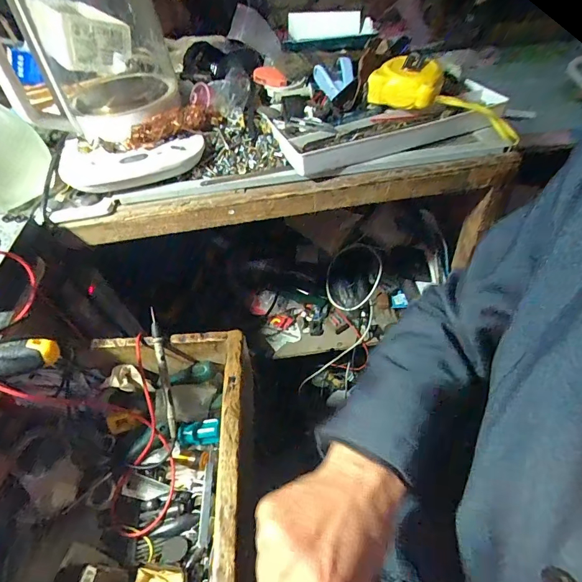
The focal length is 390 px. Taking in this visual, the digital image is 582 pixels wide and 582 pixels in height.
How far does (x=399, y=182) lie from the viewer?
1.460 ft

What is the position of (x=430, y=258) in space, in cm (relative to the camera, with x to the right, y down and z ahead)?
(27.0, -6.3, 74.6)

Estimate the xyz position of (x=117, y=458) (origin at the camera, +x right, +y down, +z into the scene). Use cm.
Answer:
(-20.2, 19.5, 45.0)

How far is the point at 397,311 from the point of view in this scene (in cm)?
74.9

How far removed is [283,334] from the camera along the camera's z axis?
783 millimetres

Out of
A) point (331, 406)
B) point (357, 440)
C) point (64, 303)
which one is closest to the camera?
point (357, 440)

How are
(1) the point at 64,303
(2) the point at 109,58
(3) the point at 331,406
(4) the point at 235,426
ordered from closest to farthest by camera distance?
1. (4) the point at 235,426
2. (1) the point at 64,303
3. (2) the point at 109,58
4. (3) the point at 331,406

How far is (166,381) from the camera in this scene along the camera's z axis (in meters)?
0.435

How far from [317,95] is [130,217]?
0.926 feet

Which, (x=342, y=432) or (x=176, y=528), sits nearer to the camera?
(x=342, y=432)

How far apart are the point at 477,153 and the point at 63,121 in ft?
1.589

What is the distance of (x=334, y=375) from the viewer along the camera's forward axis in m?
0.927

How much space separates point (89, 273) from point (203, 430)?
26.7 cm

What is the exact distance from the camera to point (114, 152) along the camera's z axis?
1.490 ft

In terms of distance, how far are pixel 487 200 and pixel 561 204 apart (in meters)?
0.236

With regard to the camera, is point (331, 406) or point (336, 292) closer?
point (336, 292)

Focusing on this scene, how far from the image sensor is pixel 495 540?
0.898 ft

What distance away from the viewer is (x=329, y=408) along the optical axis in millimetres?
939

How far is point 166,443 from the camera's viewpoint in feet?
1.433

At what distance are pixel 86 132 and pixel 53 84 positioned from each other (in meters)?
0.056

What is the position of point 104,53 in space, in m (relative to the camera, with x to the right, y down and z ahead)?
(-0.261, -0.334, 0.542)

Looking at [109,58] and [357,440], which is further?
[109,58]

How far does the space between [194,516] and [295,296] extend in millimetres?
466
